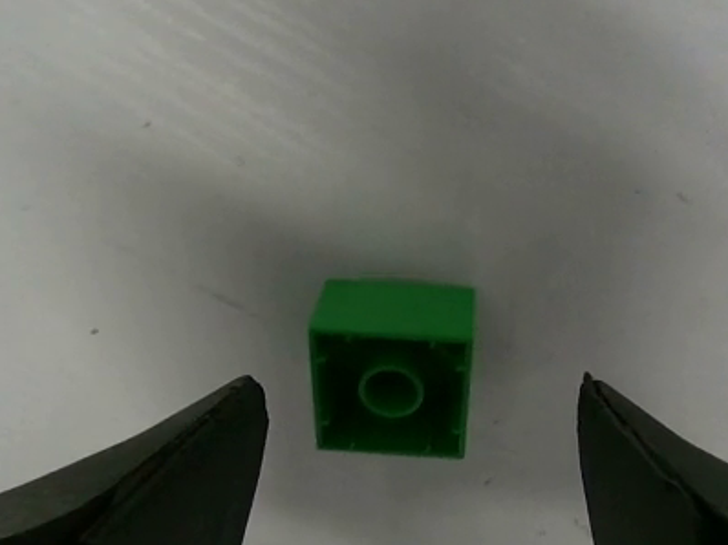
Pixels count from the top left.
How far laterally do the gripper fingers have to travel to be aligned with the green lego at (392, 368) (cm)?

0.5 centimetres left

